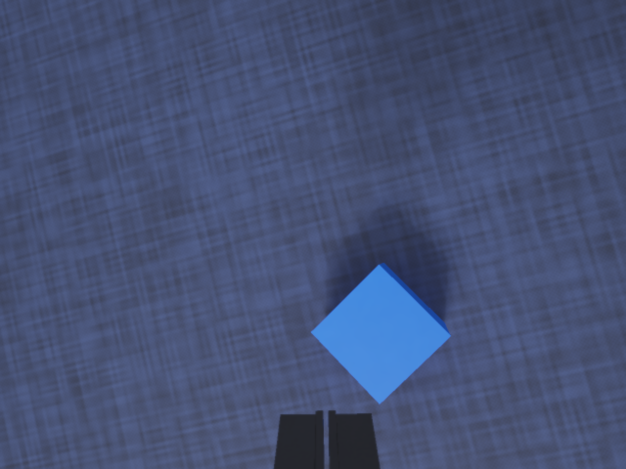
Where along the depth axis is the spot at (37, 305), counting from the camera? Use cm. 25.7 centimetres
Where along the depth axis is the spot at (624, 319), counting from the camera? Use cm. 21.2 centimetres
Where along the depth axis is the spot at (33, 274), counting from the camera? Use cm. 25.8 centimetres
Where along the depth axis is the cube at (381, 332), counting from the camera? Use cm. 19.3 centimetres
